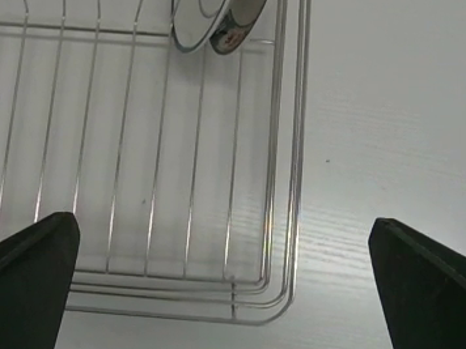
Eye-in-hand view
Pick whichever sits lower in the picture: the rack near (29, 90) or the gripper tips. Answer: The gripper tips.
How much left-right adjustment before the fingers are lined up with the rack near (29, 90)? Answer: 0.165m to the left.
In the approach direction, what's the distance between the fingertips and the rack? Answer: 0.248m.
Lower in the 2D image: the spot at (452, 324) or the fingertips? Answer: The spot at (452, 324).
